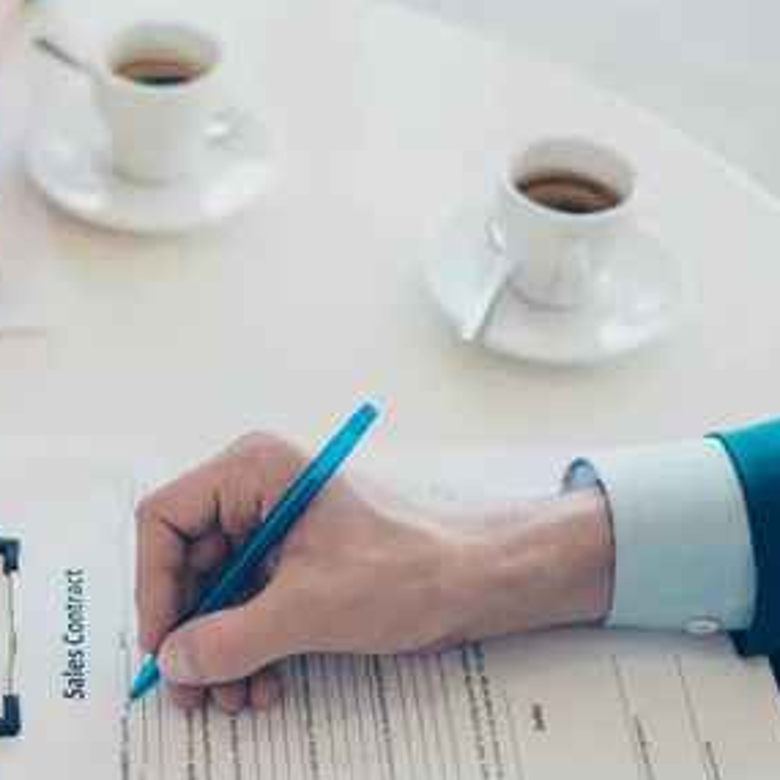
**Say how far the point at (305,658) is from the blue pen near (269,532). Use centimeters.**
5.1 centimeters.

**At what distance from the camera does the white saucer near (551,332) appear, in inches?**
44.5 inches.

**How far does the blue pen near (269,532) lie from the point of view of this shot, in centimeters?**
98.6 centimeters.

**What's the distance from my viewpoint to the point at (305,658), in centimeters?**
99.9 centimeters.

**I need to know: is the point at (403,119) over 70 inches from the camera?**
No.

